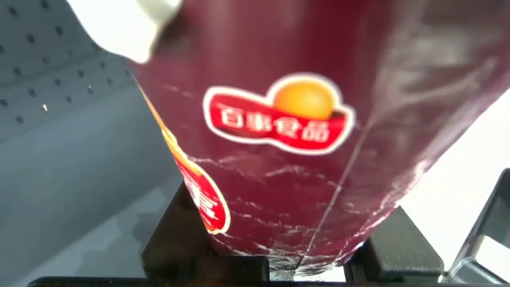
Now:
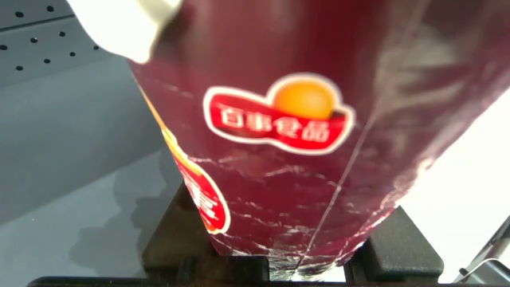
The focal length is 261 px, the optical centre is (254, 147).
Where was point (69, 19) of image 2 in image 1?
[44, 77]
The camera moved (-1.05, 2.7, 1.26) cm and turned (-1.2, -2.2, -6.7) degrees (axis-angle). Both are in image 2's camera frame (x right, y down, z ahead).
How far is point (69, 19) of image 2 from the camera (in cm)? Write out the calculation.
Match in image 1: (44, 77)
Lens distortion: small
With the camera's turn undone = (44, 77) rotated by (1.2, 2.2, 6.7) degrees = (68, 50)
Disparity in y = 50 − 19 = 31 px
Pixels from centre = 50 − 147 = -97 px
Depth = (focal length × move down − pixels from centre × move ahead) / disparity = (261 × 2.7 − (-97) × 1.26) / 31 = (704.7 − (-122.22)) / 31 = 826.92 / 31 = 26.7 cm
